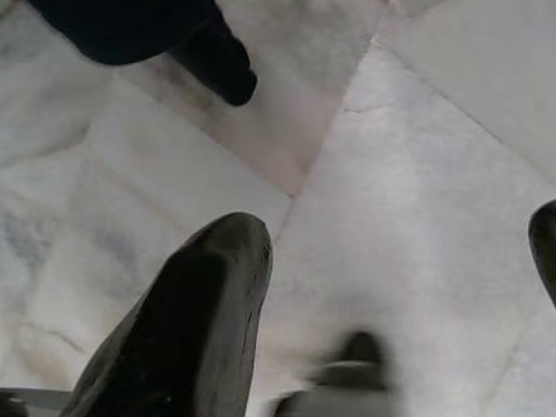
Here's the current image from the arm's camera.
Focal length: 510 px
In the depth comparison of the point at x=197, y=238 and the point at x=371, y=8, the closer one is the point at x=197, y=238.
From the viewpoint of this photo, the point at x=483, y=389 is 59 centimeters away.
In camera coordinates, the point at x=348, y=119 has a depth of 65 centimeters.
The point at x=416, y=3 sits 64 centimeters from the camera.
Along the camera's viewing axis, the point at x=535, y=114 is 60 centimeters out.
In this image, the depth of the point at x=24, y=349 is roughly 73 centimeters.
